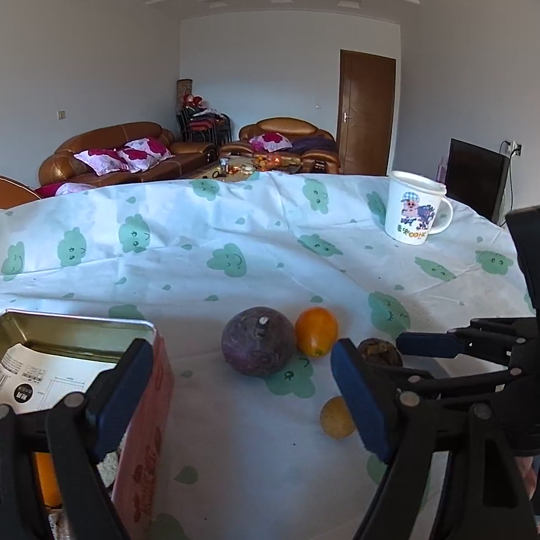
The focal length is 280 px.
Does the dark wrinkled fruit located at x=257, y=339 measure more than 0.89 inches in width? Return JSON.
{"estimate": true}
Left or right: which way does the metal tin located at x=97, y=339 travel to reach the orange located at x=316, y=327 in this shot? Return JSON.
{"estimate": "right"}
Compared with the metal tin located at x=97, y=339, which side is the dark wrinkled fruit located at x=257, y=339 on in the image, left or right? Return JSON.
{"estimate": "right"}
